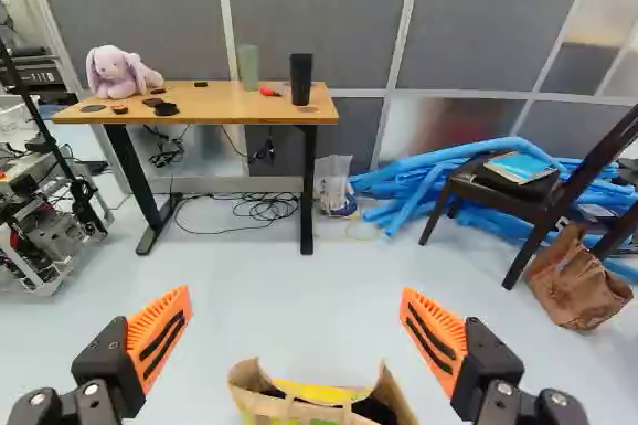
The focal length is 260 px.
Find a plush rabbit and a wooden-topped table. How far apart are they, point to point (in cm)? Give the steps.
Plush rabbit: pixel (114, 73), depth ≈ 102.0 cm
Wooden-topped table: pixel (231, 99), depth ≈ 108.7 cm
Offset across the image ≈ 45.2 cm
Depth offset = 108.7 − 102.0 = 6.7 cm
Total distance = √(offset across the image² + depth offset²) = √(45.2² + 6.7²) = 45.7 cm
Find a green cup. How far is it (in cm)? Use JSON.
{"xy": [250, 67], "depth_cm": 113.8}
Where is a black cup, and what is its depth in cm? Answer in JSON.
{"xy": [301, 78], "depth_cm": 95.9}
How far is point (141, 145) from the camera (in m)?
1.52
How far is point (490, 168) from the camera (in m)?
1.11
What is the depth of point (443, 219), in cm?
165.2
